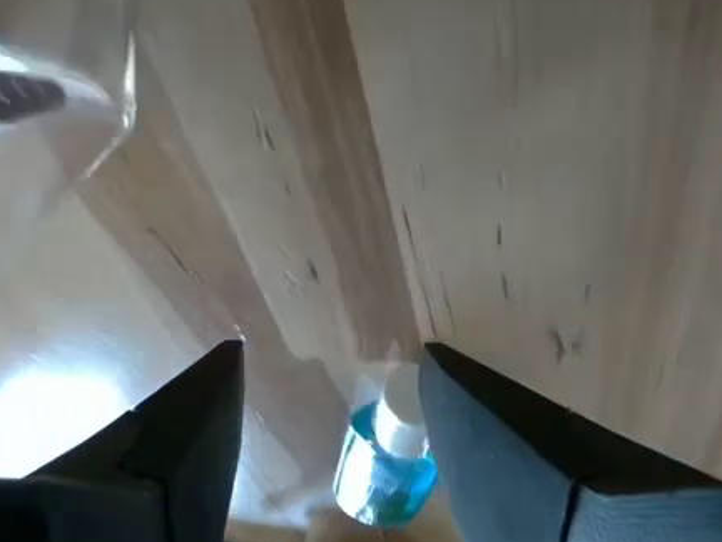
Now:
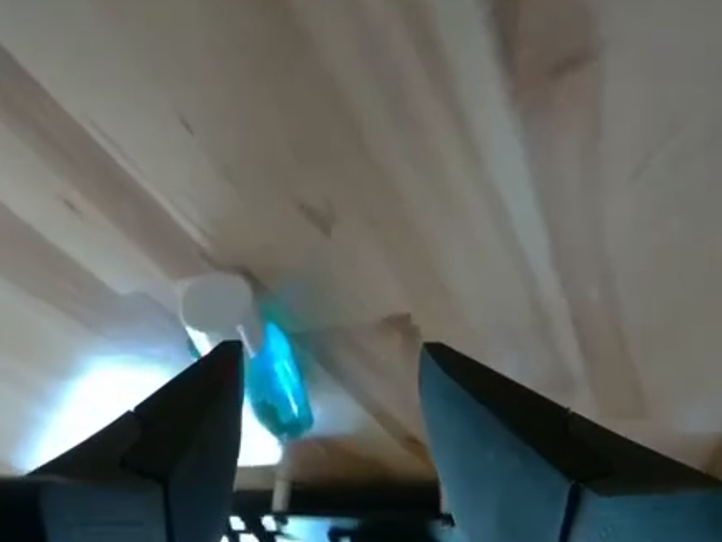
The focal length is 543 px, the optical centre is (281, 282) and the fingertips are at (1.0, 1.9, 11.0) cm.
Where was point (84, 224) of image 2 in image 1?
[312, 291]
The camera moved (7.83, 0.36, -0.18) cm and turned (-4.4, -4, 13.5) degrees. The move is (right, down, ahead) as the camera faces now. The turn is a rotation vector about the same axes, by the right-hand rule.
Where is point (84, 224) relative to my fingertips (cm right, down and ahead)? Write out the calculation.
Same point in image 1: (312, 291)
Lens distortion: small
Corrected for the turn = (312, 291) rotated by (4.4, 4, -13.5) degrees = (346, 238)
Disparity in x = 346 − 84 = 262 px
Pixels from centre = 346 − 281 = 65 px
Depth = (focal length × move right − pixels from centre × move ahead) ÷ disparity = (543 × 7.83 − 65 × (-0.18)) ÷ 262 = (4251.69 − (-11.7)) ÷ 262 = 4263.39 ÷ 262 = 16.3 cm
Right of the camera = (x − centre x) × depth ÷ focal length = (84 − 281) × 16.3 ÷ 543 = -5.9 cm
Down from the camera = (y − centre y) × depth ÷ focal length = (224 − 282) × 16.3 ÷ 543 = -1.7 cm
Offset = (right, down, depth) − fingertips = (-5.9, -1.7, 16.3) − (1.0, 1.9, 11.0) = (-6.9, -3.6, 5.3) cm
If I closed now, would that point be between the fingertips? no
